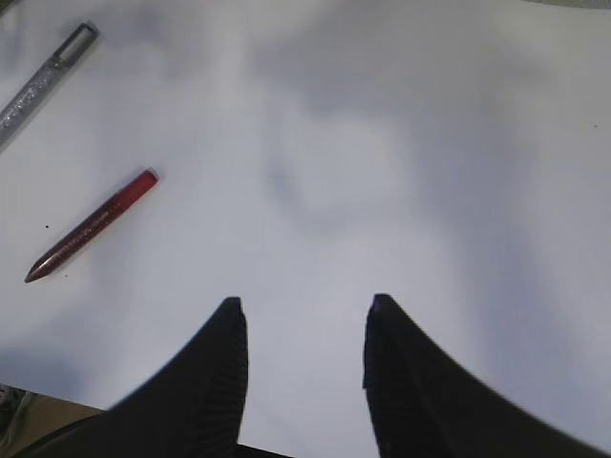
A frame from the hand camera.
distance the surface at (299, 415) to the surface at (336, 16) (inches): 11.5
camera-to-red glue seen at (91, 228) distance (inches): 13.9
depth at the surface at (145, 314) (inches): 14.5
